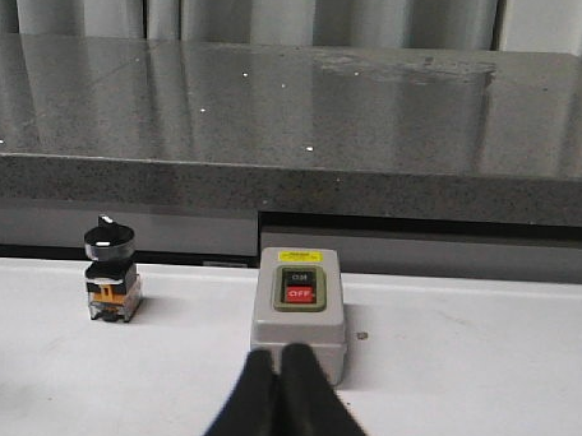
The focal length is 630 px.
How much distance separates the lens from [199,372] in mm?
411

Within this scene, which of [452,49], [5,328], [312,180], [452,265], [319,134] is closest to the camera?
[5,328]

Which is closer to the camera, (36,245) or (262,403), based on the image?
(262,403)

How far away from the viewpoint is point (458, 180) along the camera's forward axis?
493 mm

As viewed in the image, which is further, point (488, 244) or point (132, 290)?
point (488, 244)

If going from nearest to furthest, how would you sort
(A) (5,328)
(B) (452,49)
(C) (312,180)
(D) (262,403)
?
(D) (262,403) < (A) (5,328) < (C) (312,180) < (B) (452,49)

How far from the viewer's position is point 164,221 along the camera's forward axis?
0.53 meters

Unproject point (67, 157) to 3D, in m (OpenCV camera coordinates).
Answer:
(-0.179, -0.048, 0.500)

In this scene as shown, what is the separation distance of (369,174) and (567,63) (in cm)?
61.9

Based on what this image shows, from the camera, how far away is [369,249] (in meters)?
0.54

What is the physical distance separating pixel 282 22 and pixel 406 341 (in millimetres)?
754

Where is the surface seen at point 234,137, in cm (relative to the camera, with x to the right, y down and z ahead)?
(-5.2, -7.3, 56.9)

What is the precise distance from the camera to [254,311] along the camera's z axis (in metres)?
0.39

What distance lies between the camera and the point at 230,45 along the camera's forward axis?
40.52 inches

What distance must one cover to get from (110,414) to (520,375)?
0.863ft

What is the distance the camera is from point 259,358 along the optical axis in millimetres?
107

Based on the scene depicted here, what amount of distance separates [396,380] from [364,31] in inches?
31.92

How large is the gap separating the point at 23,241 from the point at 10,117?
13.2 cm

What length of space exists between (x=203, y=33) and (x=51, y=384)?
785 millimetres

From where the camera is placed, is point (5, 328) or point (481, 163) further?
point (481, 163)

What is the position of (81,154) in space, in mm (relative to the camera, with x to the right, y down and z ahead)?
(-170, -51, 508)

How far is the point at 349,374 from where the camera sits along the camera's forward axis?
1.361ft

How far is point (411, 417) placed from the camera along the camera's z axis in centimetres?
38.0
